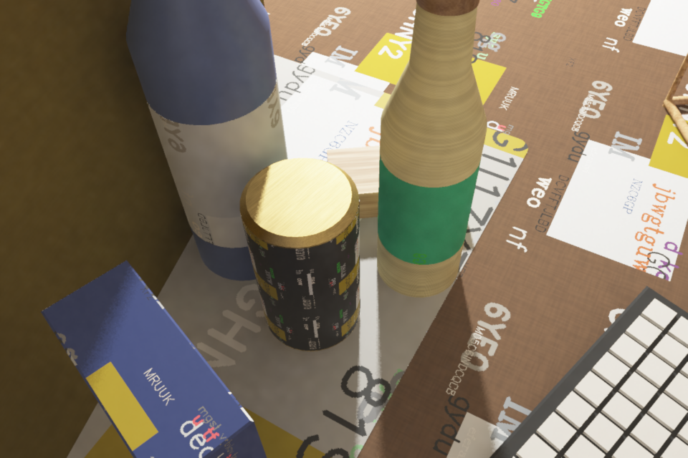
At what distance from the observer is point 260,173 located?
0.354m

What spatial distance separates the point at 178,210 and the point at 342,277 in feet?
0.507

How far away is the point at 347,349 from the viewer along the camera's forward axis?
41.9 cm

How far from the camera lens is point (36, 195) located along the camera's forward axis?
11.96 inches

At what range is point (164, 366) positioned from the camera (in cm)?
21.8

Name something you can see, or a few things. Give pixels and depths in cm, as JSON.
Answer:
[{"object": "can", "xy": [304, 250], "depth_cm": 32.7}]

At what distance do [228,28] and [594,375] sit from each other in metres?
0.293

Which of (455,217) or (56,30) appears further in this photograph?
(455,217)

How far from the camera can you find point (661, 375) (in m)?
0.383

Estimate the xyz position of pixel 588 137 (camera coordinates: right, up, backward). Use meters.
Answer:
(0.211, 0.080, -0.541)

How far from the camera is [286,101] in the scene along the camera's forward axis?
1.901ft

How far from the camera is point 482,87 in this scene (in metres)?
0.586

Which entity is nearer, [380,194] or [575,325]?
[380,194]

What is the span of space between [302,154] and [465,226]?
0.185 m

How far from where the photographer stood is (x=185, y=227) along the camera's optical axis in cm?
46.9

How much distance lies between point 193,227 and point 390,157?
0.153m

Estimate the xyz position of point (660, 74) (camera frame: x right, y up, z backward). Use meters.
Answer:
(0.299, 0.147, -0.592)

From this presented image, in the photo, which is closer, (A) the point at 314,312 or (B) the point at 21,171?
(B) the point at 21,171
